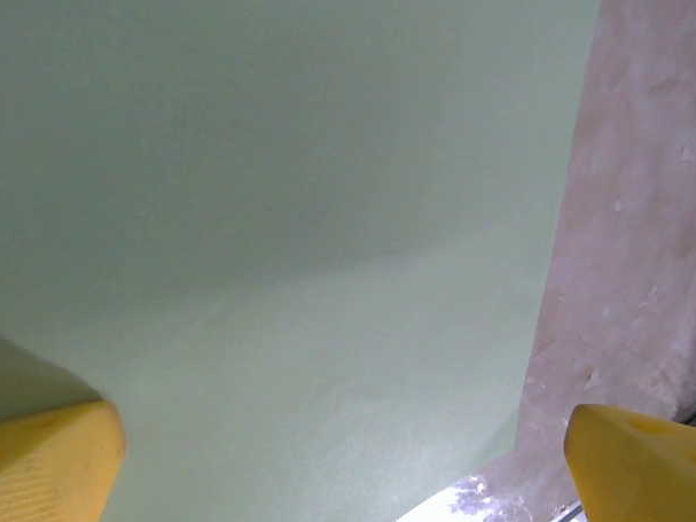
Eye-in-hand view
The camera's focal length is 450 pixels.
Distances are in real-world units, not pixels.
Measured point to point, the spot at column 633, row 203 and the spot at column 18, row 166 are 8 inches apart.
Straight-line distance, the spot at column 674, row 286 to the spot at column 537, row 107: 7 inches.
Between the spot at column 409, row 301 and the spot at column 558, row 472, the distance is 7 inches.
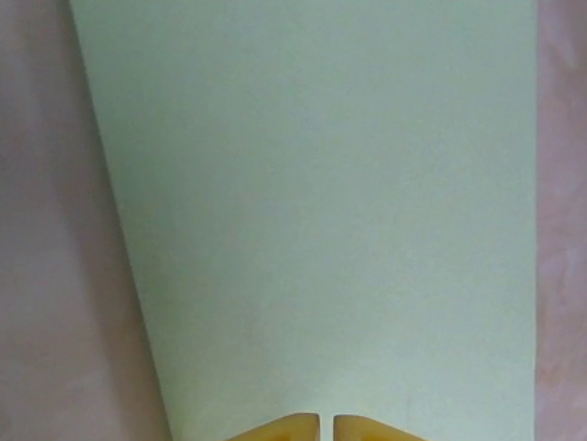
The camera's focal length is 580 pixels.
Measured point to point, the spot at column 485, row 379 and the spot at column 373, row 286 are 2 inches apart.
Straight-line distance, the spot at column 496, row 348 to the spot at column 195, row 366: 3 inches.
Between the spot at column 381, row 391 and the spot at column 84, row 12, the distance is 3 inches.
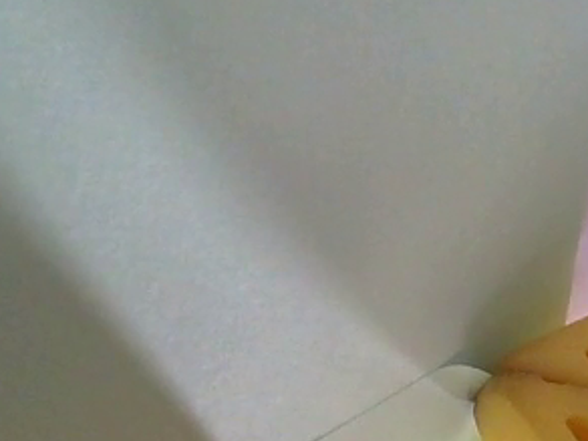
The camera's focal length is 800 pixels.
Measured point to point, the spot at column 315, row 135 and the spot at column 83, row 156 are 1 inch apart.
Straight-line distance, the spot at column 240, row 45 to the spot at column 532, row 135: 2 inches.
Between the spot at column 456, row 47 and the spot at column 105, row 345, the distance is 2 inches.
